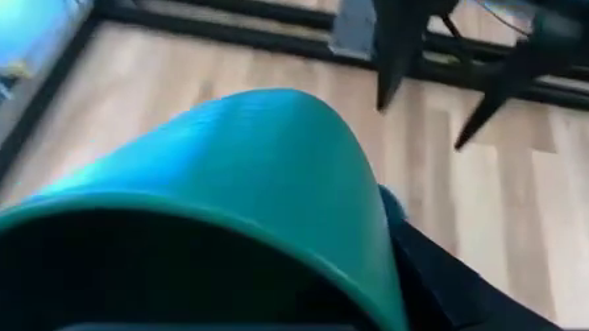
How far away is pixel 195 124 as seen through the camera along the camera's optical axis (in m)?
0.098

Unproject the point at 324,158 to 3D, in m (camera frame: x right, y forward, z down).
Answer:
(0.007, 0.098, -0.001)

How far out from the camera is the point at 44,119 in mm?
460

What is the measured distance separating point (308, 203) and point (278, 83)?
438 millimetres

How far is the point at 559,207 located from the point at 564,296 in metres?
0.097

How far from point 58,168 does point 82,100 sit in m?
0.082

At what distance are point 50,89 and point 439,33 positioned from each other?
446 millimetres

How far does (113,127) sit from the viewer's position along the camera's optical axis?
0.459 metres

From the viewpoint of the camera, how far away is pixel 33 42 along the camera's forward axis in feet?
1.610

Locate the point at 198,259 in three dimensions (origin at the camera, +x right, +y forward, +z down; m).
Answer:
(-0.027, 0.125, 0.027)

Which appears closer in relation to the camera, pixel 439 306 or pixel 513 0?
pixel 439 306

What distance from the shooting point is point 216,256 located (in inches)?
4.94

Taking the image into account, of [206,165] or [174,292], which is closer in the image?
[206,165]

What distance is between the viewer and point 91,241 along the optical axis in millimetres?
111

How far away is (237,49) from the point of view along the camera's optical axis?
20.52 inches

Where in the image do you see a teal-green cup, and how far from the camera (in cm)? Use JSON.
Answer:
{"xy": [245, 182], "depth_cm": 7.1}

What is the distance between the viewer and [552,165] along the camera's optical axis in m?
0.457

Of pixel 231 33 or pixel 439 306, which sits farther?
pixel 231 33
